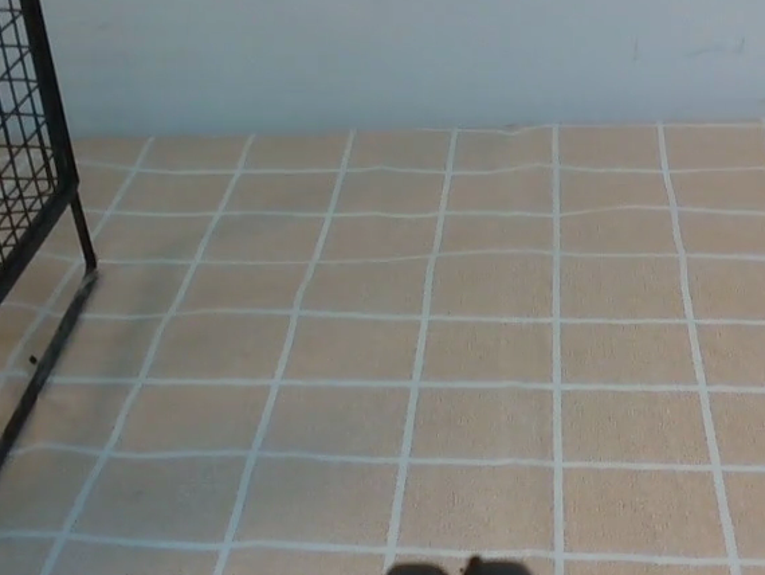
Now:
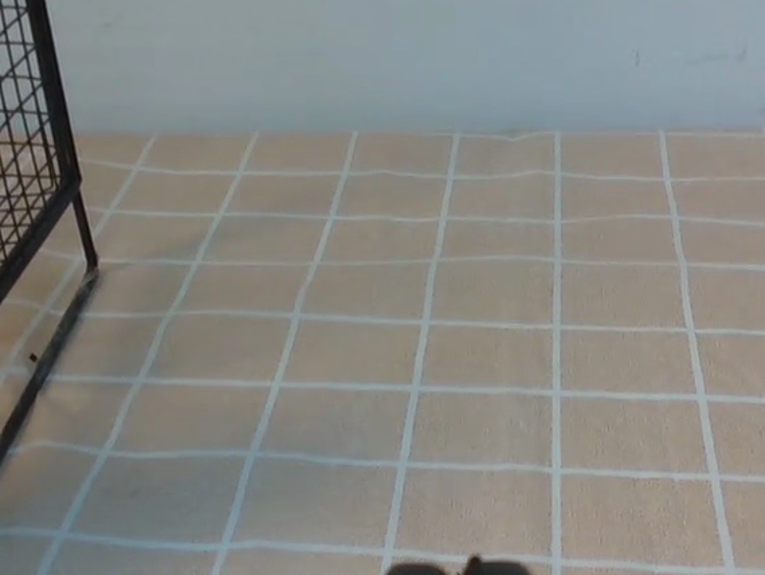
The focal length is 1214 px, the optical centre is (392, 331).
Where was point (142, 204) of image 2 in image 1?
[141, 205]
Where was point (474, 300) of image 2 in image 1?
[473, 295]
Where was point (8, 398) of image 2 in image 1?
[8, 400]
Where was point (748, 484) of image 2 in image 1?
[750, 474]
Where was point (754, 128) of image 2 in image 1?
[753, 118]
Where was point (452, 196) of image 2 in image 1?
[451, 192]
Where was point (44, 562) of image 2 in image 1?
[46, 564]
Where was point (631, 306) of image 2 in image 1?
[631, 299]
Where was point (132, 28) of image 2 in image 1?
[127, 29]
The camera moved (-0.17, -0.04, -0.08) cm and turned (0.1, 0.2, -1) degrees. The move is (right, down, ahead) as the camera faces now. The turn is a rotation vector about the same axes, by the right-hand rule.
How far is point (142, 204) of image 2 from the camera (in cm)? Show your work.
Match in image 1: (141, 205)
Lens distortion: small
With the camera's turn undone = (141, 205) rotated by (-0.1, -0.2, 1) degrees = (139, 203)
Shift in x = 139 - 142 = -3 px, too small to triangulate
Estimated depth: about 54.1 cm
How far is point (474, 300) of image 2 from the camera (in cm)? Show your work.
Match in image 1: (473, 295)
Lens distortion: small
With the camera's turn undone = (473, 295) rotated by (-0.1, -0.2, 1) degrees = (469, 299)
Shift in x = 469 - 474 = -5 px, too small to triangulate
Estimated depth: about 47.0 cm
